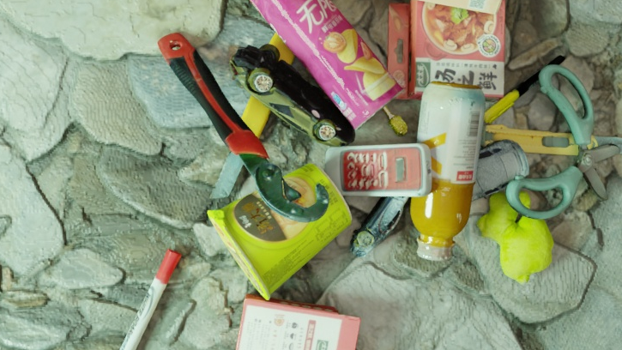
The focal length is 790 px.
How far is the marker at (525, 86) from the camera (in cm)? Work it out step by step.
Opposite edges: (483, 121), (564, 55)
True size across the line of sight ≈ 12.0 cm
Size in the image = √((564 − 483)² + (121 − 55)²) = 104 px
Distance = focal length × true size ÷ size in the image = 790 × 12.0 ÷ 104 = 91.2 cm
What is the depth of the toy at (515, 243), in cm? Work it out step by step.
Opposite edges: (494, 193), (540, 272)
True size across the line of sight ≈ 10.4 cm
Size in the image = √((540 − 494)² + (272 − 193)²) = 91 px
Distance = focal length × true size ÷ size in the image = 790 × 10.4 ÷ 91 = 90.3 cm
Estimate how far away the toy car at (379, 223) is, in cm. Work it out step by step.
Opposite edges: (400, 197), (356, 256)
True size across the line of sight ≈ 8.2 cm
Size in the image = √((400 − 356)² + (256 − 197)²) = 74 px
Distance = focal length × true size ÷ size in the image = 790 × 8.2 ÷ 74 = 87.5 cm
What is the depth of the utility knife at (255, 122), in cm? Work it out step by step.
Opposite edges: (279, 35), (219, 204)
True size across the line of sight ≈ 19.7 cm
Size in the image = √((279 − 219)² + (204 − 35)²) = 179 px
Distance = focal length × true size ÷ size in the image = 790 × 19.7 ÷ 179 = 86.9 cm
